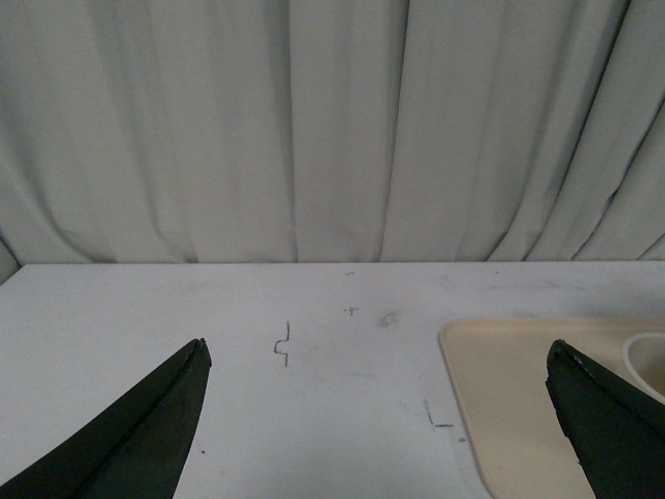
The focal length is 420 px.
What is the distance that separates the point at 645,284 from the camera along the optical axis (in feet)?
1.854

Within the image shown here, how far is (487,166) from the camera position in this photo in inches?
19.86

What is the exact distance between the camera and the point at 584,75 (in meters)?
0.440

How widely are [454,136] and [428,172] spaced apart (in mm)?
50

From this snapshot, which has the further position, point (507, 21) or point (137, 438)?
point (507, 21)

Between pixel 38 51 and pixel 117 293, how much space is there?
0.938ft

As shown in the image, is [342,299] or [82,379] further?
[342,299]

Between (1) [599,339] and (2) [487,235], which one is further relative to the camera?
(2) [487,235]

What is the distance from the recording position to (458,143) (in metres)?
0.476

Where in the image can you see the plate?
(520,395)

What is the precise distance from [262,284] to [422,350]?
0.754 ft

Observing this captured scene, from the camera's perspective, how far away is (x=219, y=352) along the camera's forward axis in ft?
1.466

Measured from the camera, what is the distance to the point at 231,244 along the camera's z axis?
57.1cm

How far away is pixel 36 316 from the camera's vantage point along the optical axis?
0.500 metres

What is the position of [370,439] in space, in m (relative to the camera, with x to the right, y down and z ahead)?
(0.033, 0.158, 0.357)

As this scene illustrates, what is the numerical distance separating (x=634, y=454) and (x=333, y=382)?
1.161 feet

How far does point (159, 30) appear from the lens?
401 mm

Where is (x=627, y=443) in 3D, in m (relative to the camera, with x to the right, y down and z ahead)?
(0.055, 0.035, 0.076)
